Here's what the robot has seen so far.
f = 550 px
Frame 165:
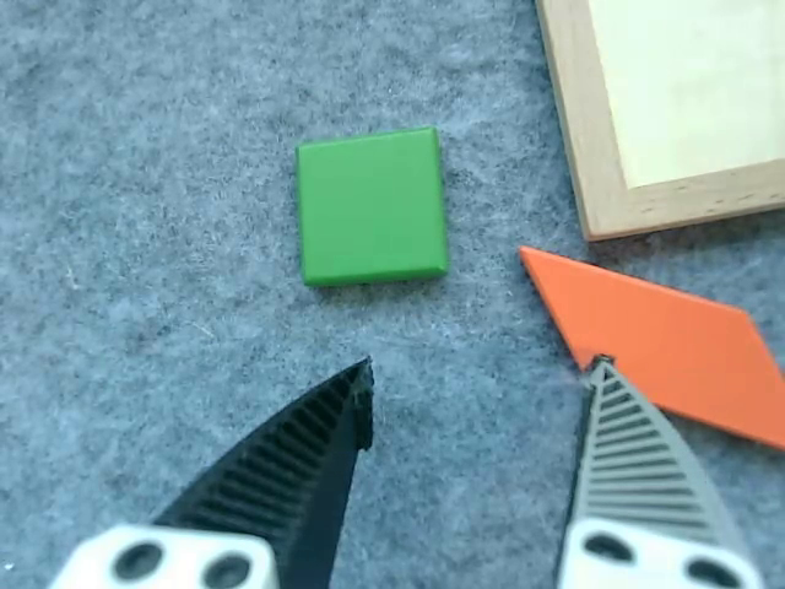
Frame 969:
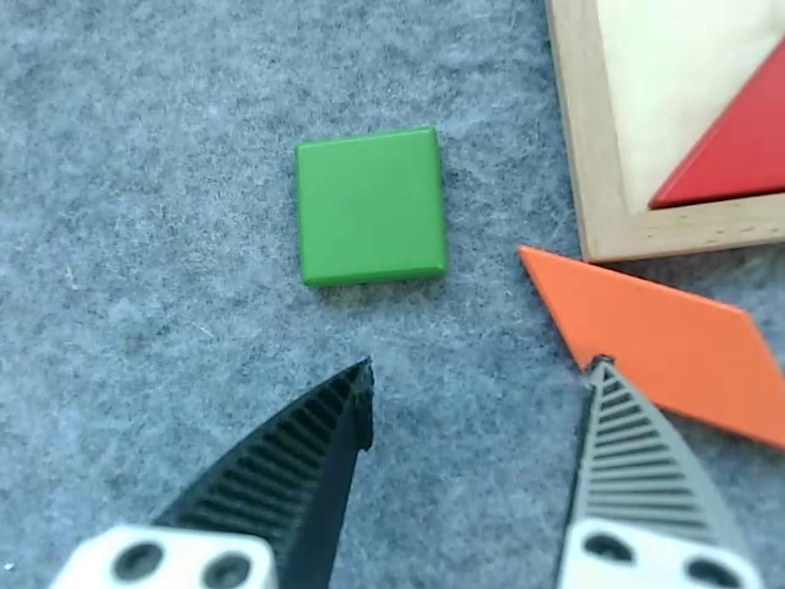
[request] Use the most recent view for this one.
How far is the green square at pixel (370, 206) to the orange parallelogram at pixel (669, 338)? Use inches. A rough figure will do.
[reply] About 3 inches, straight-line.
